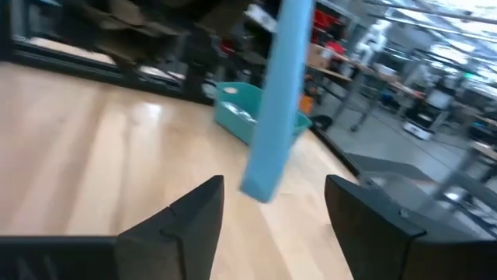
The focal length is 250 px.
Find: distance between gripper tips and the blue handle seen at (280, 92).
around 0.039 metres
